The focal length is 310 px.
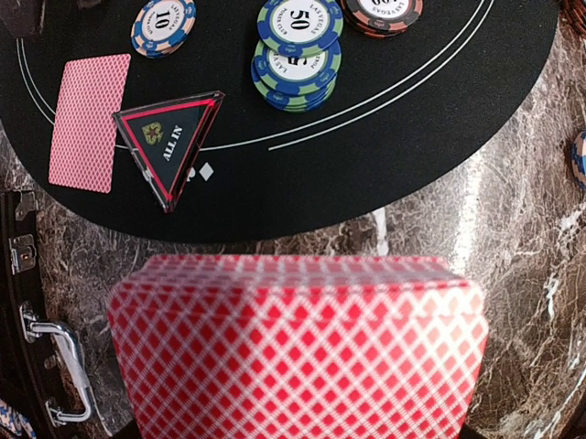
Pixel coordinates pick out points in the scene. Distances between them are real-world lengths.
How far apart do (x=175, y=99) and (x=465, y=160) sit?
0.159 m

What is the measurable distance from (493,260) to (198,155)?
0.561 feet

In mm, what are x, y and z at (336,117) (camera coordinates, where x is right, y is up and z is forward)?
(25, 51, 147)

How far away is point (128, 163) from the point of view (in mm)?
167

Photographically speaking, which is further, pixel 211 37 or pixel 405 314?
pixel 211 37

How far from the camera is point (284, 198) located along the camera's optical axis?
156 millimetres

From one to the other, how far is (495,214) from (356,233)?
7.9cm

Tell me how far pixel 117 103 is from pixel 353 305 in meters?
0.184

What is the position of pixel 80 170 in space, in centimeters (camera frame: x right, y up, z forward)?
(-13.4, 3.3, 17.4)

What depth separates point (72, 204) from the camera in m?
0.178

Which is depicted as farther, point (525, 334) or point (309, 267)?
point (525, 334)

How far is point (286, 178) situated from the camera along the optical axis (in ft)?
0.508

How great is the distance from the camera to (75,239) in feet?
0.606

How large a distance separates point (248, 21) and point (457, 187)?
0.141 meters

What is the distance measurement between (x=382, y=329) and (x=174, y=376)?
3.4 centimetres

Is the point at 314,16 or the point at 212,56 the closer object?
the point at 314,16

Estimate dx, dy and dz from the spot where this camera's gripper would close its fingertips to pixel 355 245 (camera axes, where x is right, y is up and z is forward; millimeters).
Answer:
(33, 41, 64)

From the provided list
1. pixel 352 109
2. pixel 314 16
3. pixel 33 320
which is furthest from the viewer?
pixel 33 320

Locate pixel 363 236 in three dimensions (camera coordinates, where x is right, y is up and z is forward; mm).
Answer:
(39, -8, 155)

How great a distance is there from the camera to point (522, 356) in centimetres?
14.8

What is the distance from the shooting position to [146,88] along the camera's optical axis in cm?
16.0

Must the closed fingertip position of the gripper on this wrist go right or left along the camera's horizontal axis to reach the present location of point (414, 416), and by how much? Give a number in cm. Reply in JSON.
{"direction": "right", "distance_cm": 2.0}

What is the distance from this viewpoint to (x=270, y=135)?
153 mm

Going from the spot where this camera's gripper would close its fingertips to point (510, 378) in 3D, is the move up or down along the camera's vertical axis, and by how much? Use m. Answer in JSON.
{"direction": "down", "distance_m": 0.050}

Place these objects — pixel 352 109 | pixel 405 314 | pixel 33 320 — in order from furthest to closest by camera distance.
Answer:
1. pixel 33 320
2. pixel 352 109
3. pixel 405 314

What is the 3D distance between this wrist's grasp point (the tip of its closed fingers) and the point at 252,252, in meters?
0.084

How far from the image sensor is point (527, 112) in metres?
0.131
